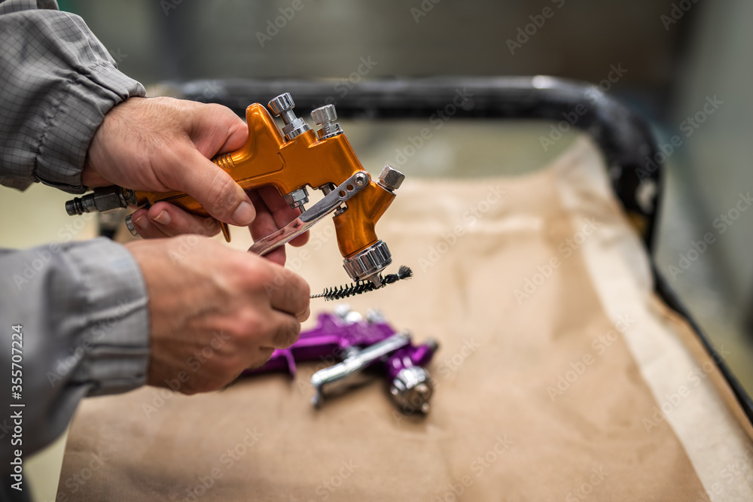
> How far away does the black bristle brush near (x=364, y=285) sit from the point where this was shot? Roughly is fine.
37cm
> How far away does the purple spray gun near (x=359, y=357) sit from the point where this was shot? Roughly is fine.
46cm
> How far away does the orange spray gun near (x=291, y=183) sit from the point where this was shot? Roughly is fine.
37cm
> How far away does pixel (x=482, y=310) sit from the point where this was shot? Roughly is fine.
55cm
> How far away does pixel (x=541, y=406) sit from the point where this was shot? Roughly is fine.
46cm
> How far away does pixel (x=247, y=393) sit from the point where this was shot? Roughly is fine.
46cm
